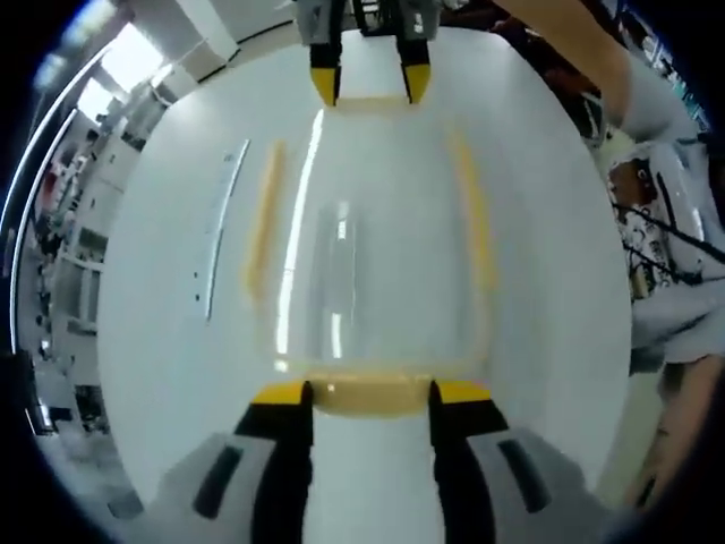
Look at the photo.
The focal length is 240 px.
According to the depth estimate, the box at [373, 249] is 23.9 centimeters from the camera.
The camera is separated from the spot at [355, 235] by 24.6 centimeters.
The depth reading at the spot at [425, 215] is 23.8 centimeters.
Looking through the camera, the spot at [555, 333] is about 18.5 centimeters away.
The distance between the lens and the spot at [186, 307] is 26.8 centimeters.
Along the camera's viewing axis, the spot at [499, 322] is 20.1 centimeters out.
